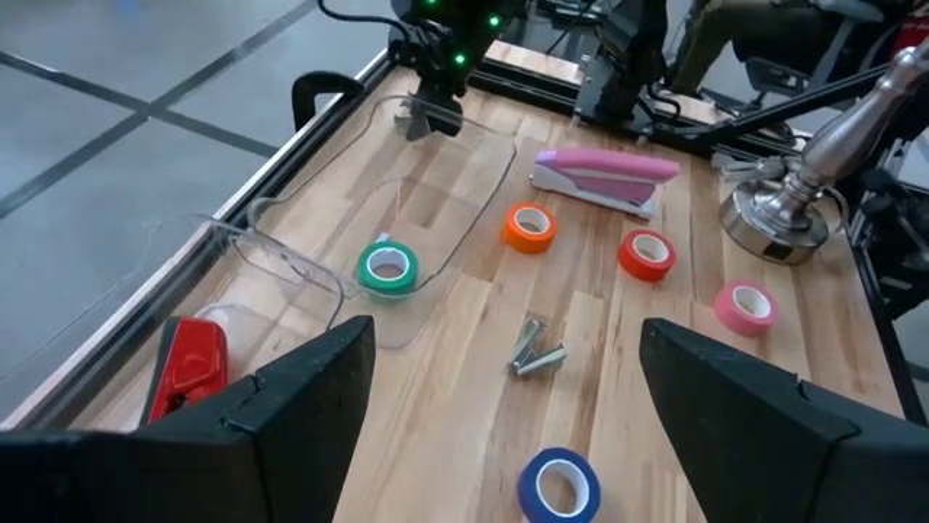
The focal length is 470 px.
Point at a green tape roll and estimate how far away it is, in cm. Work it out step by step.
Pixel: (385, 253)
Edges: (359, 268), (417, 268)
Apparent span = 417 − 359 = 58 px
True span ≈ 5.8 cm
Distance = focal length × true span ÷ apparent span = 470 × 5.8 ÷ 58 = 47.0 cm
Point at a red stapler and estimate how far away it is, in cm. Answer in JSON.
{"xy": [192, 365], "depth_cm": 36.1}
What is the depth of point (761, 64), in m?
1.95
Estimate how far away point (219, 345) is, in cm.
38.1
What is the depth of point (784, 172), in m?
0.64
